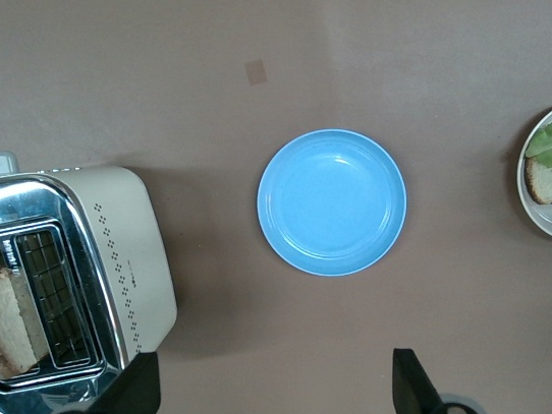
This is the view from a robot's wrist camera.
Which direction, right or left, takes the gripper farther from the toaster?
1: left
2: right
2
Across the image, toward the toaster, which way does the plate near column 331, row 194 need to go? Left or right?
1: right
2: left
2
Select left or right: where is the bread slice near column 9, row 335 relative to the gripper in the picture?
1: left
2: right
1
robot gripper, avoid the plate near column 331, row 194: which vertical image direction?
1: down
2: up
1
